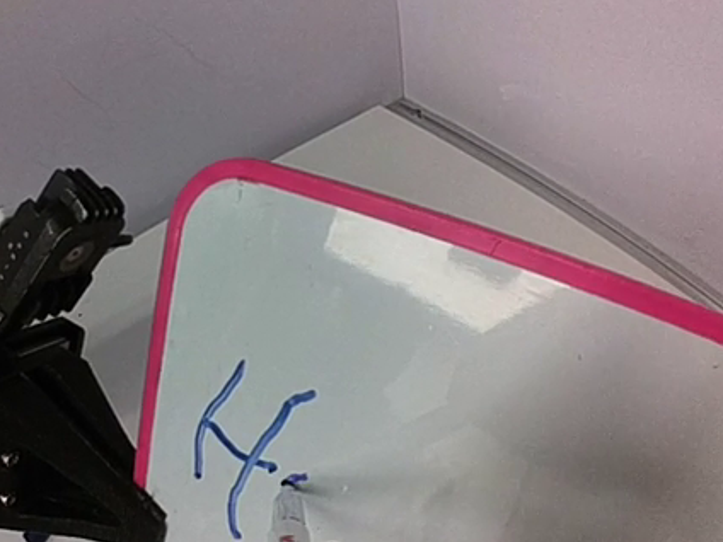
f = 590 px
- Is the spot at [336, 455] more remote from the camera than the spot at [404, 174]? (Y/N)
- N
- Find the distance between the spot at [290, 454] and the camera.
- about 163 mm
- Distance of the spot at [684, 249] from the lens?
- about 486 mm
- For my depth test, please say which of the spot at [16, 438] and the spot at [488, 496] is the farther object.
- the spot at [16, 438]
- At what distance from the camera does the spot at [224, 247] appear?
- about 160 mm
